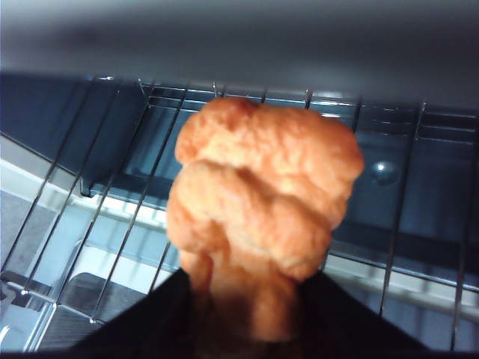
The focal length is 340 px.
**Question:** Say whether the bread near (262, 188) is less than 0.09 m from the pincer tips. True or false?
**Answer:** true

